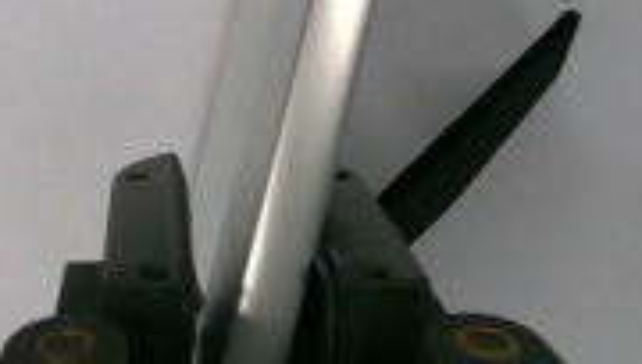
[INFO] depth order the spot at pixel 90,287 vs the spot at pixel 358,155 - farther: spot at pixel 358,155
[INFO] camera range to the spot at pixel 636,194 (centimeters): 22.8
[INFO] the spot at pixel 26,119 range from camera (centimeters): 23.1
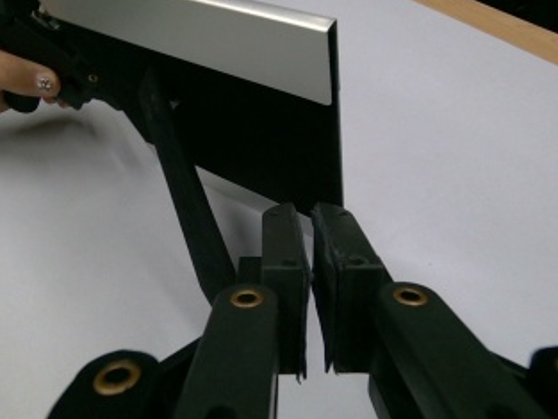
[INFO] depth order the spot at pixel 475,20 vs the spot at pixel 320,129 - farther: spot at pixel 475,20
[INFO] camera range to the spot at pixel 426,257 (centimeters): 23.8
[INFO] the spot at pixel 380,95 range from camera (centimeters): 34.1
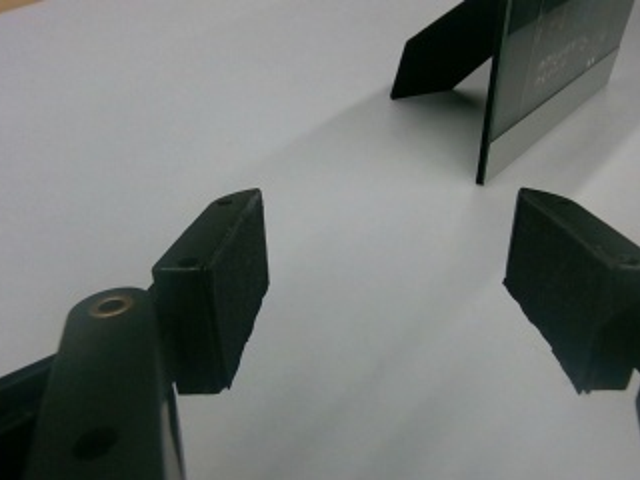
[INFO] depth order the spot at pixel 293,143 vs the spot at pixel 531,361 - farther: spot at pixel 293,143
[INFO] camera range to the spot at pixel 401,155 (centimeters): 26.1
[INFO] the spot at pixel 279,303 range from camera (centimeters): 20.4
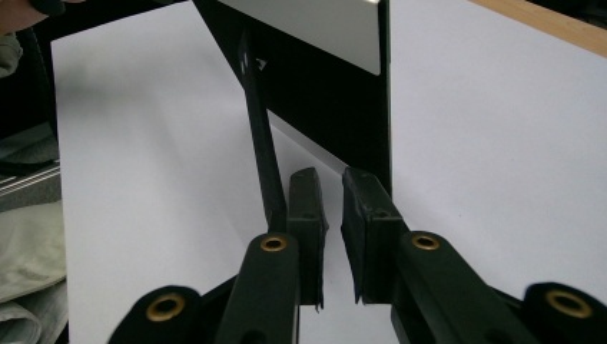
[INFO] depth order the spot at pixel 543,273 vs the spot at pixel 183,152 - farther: spot at pixel 183,152
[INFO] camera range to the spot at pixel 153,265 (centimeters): 21.4
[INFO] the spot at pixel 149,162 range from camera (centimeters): 27.4
